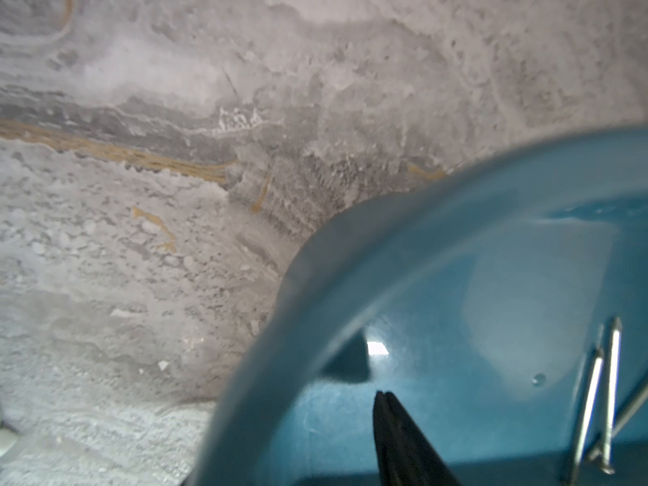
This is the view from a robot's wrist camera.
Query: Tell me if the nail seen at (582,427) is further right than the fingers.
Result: yep
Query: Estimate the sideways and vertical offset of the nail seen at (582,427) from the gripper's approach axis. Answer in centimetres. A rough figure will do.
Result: right 12 cm, down 3 cm
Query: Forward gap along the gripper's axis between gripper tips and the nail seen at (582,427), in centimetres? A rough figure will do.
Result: 1 cm
